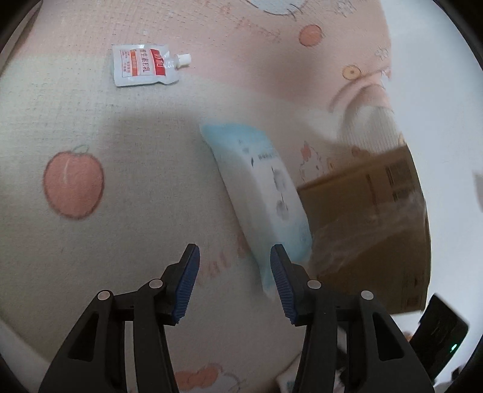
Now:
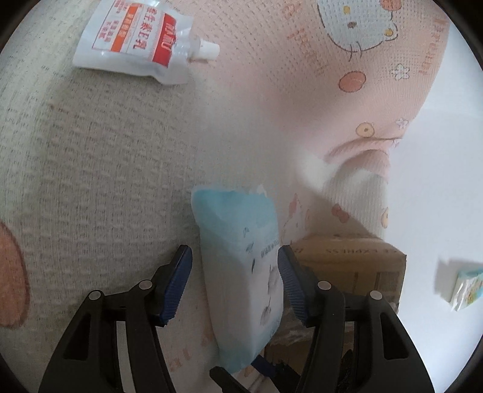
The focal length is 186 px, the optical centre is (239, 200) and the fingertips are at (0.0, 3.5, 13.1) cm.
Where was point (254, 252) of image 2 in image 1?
[251, 154]
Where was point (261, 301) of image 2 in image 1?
[272, 194]
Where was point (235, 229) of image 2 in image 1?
[232, 140]
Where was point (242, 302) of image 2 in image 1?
[254, 197]
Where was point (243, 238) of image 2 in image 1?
[239, 145]
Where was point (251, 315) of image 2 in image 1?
[266, 204]
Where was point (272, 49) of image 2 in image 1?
[229, 40]
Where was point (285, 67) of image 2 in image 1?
[247, 48]
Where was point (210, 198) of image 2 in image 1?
[213, 128]
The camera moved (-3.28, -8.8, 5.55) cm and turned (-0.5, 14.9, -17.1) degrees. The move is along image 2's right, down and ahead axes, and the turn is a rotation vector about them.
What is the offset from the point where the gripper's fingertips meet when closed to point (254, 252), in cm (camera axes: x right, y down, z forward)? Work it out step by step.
Same point in image 1: (251, 154)
Lens distortion: small
Corrected for the turn = (251, 154) rotated by (0.5, -14.9, 17.1) degrees = (216, 150)
Disparity in y = 150 − 252 = -102 px
Pixels from centre = 150 − 200 = -50 px
Depth = (focal length × move down − pixels from centre × move ahead) / disparity = (186 × (-8.8) − (-50) × 5.55) / (-102) = (-1636.8 − (-277.5)) / (-102) = -1359.3 / (-102) = 13.3 cm
Right of the camera ≈ 1.2 cm
Down from the camera ≈ 3.8 cm
Offset = (right, down, depth) − fingertips = (1.2, 3.8, 13.3) − (0.0, 3.5, 13.1) = (1.2, 0.3, 0.2) cm
Would the fingertips close on that exact spot? yes
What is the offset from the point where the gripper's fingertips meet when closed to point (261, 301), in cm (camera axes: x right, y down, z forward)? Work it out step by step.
Same point in image 1: (272, 194)
Lens distortion: too large to triangulate
Depth ≈ 13.6 cm
Right of the camera ≈ 1.9 cm
Down from the camera ≈ 8.3 cm
Offset = (right, down, depth) − fingertips = (1.9, 8.3, 13.6) − (0.0, 3.5, 13.1) = (1.9, 4.8, 0.5) cm
Would the fingertips close on that exact spot? no
